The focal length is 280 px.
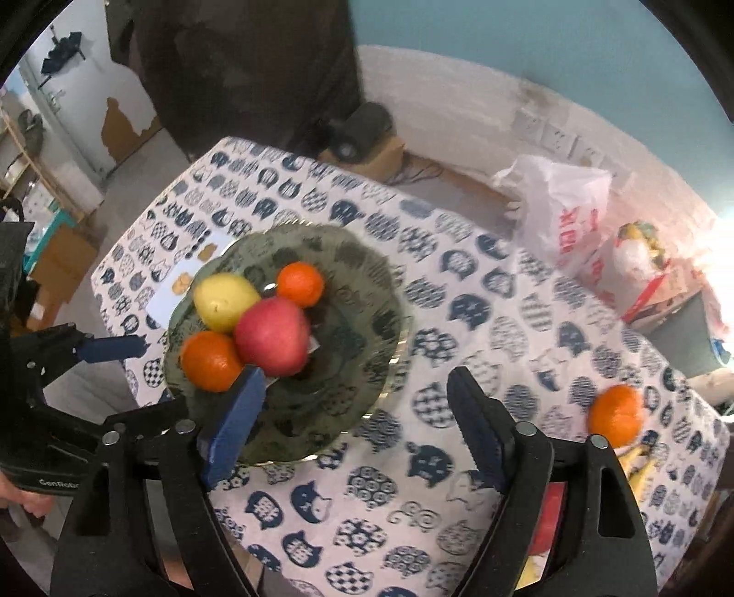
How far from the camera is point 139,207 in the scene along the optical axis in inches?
44.55

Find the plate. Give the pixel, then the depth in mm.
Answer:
(367, 284), 300 mm

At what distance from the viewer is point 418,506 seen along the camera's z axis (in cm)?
18.2

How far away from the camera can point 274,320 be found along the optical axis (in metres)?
0.223

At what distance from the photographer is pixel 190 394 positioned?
0.778ft

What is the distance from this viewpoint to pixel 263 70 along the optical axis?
488 mm

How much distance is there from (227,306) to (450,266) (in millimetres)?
228

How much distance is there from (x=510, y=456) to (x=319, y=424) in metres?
0.201

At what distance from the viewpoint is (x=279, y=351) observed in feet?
0.722

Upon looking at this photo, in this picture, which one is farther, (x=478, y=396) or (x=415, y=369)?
(x=415, y=369)

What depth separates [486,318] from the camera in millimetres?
238

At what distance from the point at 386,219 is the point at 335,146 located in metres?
0.569

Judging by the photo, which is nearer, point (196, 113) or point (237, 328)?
point (237, 328)

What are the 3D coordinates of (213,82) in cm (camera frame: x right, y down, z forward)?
(-31.4, -47.7, 43.4)

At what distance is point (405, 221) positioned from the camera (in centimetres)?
31.0

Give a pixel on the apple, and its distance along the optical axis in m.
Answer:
(272, 335), 0.220 m

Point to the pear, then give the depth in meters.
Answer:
(225, 305), 0.254 meters

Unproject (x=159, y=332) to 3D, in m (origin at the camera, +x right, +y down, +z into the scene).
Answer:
(-0.257, 0.046, 0.307)

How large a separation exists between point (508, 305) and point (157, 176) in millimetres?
1783

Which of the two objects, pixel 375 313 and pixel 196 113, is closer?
pixel 375 313
